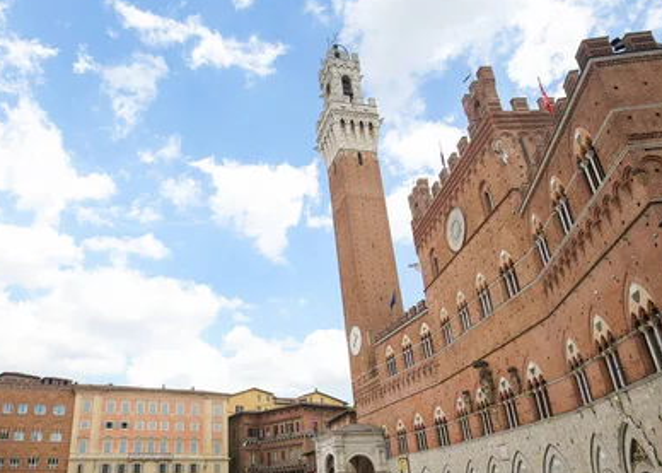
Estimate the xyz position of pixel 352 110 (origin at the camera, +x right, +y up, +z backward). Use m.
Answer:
(2.05, 13.54, -60.14)

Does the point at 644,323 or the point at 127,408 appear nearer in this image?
the point at 644,323

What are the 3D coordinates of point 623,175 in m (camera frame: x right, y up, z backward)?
(8.10, 1.66, -16.35)

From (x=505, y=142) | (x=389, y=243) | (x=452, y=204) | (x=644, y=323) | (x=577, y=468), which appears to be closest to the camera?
(x=644, y=323)

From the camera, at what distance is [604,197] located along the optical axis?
17.5m

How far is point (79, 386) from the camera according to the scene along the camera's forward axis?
195ft

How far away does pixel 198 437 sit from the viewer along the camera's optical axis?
64.0 metres

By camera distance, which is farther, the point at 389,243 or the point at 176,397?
the point at 176,397

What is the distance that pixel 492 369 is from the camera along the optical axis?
28386mm

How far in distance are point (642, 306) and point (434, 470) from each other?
22.5m

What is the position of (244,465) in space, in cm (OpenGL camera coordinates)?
(-1167, -3085, -6998)

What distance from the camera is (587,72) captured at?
1804 centimetres

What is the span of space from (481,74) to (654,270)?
18.8m

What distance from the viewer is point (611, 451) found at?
722 inches

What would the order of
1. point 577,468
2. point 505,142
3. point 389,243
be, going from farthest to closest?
1. point 389,243
2. point 505,142
3. point 577,468

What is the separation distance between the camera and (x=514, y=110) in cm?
2988

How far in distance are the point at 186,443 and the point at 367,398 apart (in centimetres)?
2925

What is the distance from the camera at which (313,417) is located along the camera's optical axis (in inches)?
2645

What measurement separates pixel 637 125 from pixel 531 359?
1198 cm

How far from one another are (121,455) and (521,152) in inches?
2140

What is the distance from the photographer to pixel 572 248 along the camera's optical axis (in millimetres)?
20238

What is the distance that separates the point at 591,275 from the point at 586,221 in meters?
1.83

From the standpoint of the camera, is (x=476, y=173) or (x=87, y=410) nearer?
(x=476, y=173)
